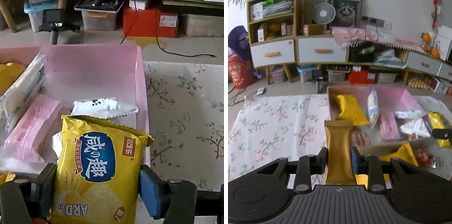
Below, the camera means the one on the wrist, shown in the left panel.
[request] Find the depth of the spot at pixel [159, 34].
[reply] Approximately 1015 millimeters.
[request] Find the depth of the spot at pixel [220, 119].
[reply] Approximately 301 millimeters.
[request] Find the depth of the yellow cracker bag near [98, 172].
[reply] Approximately 120 millimeters.
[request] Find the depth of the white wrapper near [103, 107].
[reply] Approximately 236 millimeters.
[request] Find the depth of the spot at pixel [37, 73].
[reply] Approximately 299 millimeters.
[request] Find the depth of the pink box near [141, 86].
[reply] Approximately 291 millimeters.
